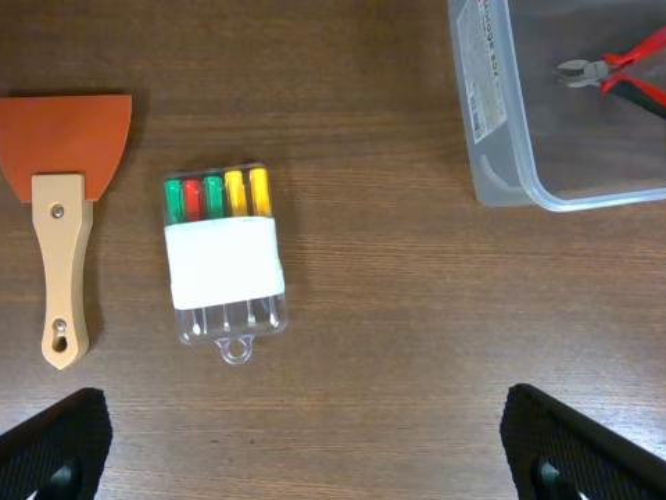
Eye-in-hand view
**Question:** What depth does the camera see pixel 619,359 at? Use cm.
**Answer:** Pixel 619,359 sits about 31.8 centimeters away.

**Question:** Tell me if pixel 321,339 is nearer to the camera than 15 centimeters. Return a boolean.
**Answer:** false

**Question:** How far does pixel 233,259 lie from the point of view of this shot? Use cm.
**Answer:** The camera is 28.0 centimeters from pixel 233,259.

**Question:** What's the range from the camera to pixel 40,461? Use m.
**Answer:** I'd estimate 0.070 meters.

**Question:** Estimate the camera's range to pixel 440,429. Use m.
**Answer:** Roughly 0.313 meters.

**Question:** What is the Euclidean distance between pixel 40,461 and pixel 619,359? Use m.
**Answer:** The distance is about 0.351 meters.

